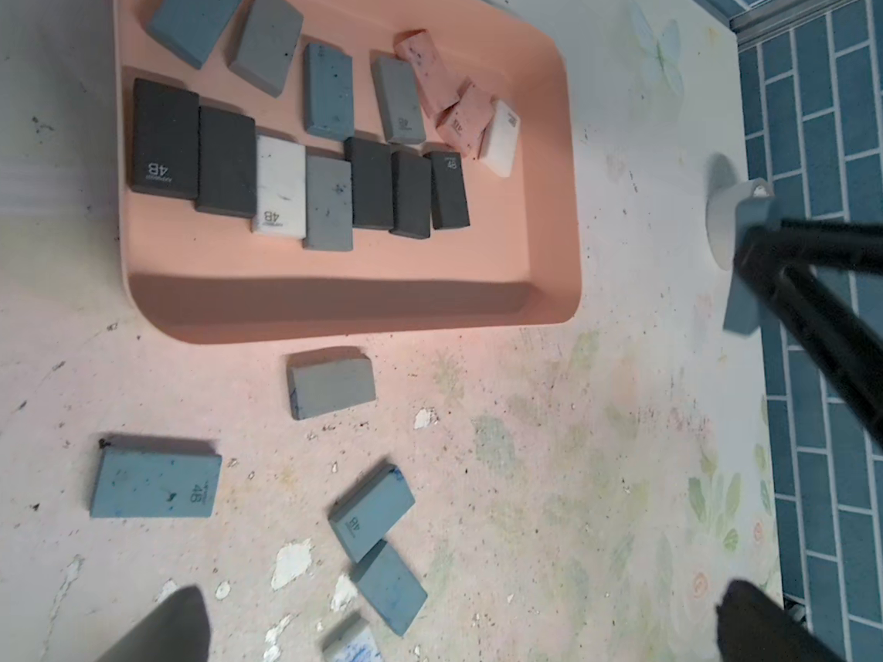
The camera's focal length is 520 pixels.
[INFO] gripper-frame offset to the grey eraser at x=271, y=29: Left 9.5 cm / up 8.3 cm / forward 22.4 cm.
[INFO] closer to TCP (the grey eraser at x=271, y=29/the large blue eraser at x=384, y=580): The large blue eraser.
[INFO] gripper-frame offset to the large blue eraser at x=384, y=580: Left 4.2 cm / down 16.6 cm / forward 12.4 cm.
